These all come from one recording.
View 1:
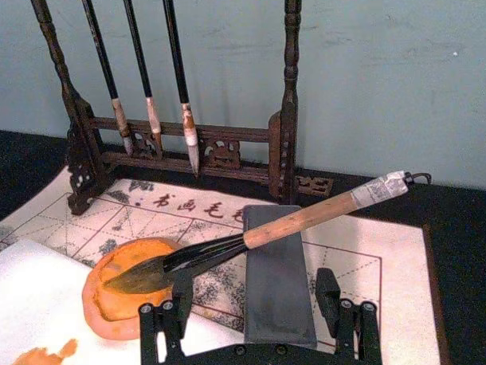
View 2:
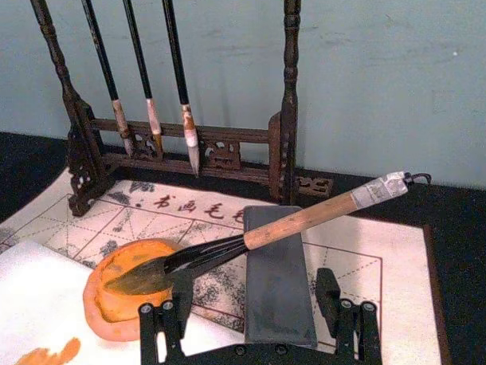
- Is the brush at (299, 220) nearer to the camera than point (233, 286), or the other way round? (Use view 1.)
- the brush at (299, 220)
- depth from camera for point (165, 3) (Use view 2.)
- 252 mm
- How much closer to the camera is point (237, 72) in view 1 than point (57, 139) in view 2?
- 186 mm
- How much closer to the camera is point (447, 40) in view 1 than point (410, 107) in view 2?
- 47 mm
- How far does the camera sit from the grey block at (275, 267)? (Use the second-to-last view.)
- 225 mm
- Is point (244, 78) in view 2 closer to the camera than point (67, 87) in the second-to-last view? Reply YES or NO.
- NO
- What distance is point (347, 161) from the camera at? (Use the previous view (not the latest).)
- 423 mm
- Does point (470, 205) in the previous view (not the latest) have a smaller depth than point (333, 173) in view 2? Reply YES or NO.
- YES
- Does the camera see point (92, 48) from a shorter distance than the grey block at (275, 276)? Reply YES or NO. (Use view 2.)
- NO
